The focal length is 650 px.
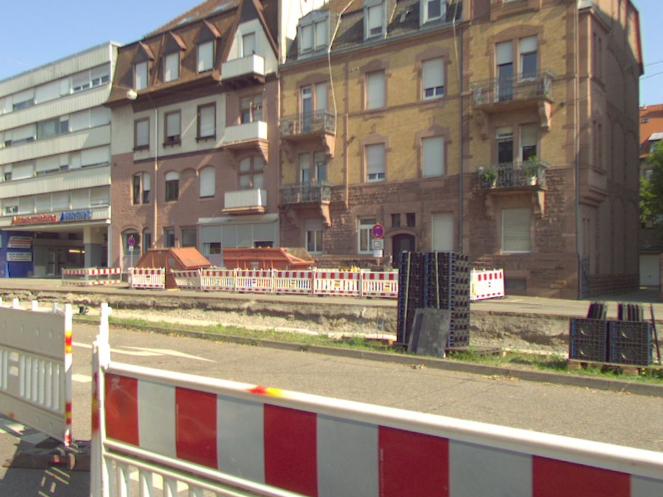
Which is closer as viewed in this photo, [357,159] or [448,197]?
[448,197]

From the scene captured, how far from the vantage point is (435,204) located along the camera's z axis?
98.5 feet

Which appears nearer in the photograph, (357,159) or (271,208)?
(357,159)

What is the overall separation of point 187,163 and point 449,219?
16.8 meters

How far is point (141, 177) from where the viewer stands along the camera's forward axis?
41.2m

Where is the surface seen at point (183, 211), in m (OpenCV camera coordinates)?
(-8.97, -2.20, 38.82)

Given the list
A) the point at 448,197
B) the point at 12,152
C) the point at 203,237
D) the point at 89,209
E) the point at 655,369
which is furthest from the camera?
the point at 12,152

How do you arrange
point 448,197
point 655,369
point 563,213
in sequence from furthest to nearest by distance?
point 448,197 > point 563,213 > point 655,369

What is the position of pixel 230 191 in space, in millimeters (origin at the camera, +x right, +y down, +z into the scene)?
(-5797, -3197, 36762)

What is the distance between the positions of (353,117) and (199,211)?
443 inches

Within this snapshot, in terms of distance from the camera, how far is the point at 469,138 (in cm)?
2908

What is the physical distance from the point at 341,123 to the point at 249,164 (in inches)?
248

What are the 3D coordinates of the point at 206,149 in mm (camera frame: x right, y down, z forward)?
(-7367, -5704, 37826)

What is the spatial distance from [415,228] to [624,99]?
510 inches

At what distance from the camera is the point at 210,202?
37.6 metres

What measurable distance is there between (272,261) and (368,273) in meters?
4.29

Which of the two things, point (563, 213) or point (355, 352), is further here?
point (563, 213)

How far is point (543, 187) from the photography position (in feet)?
88.2

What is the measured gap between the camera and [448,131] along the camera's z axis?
29.8 meters

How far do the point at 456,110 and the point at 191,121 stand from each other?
16.6 metres

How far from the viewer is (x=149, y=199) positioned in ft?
133

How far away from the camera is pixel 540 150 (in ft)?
110

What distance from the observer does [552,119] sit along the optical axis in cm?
2727
